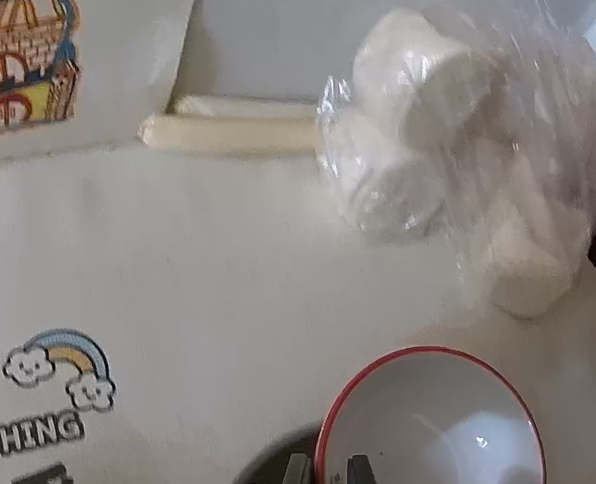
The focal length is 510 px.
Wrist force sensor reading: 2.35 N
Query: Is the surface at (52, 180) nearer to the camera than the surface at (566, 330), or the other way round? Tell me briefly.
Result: The surface at (52, 180), I think.
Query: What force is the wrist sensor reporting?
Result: The wrist sensor is reporting a force of 2.35 N.
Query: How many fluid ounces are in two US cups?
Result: There are 16 US fluid ounces in two US cups.
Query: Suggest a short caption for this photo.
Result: Tabletop with wrapped white items
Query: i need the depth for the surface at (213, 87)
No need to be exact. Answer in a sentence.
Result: I'd estimate 0.32 metres.
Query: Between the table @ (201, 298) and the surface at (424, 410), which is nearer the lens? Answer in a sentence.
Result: The surface at (424, 410) sits closer.
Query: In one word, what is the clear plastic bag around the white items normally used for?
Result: Packaging
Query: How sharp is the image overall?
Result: The image is somewhat soft and grainy, with little fine detail.
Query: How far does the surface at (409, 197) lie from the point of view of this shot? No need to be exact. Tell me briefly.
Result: Maybe 0.31 metres.
